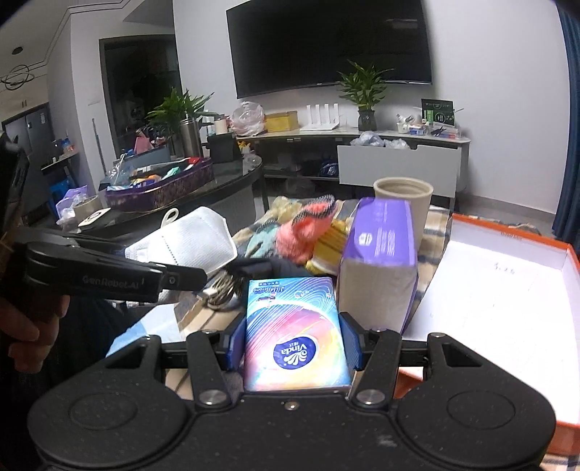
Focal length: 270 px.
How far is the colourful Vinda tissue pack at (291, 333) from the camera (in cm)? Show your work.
Actual span ≈ 4.4 cm
Opposite edges: (246, 336), (341, 331)
Span in the image = √((341 − 246)² + (336 − 331)²) = 95 px
Depth = focal length × actual span ÷ span in the image = 270 × 4.4 ÷ 95 = 12.5 cm
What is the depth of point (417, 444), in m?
0.039
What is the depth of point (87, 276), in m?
0.102
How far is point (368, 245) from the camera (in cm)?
24.2
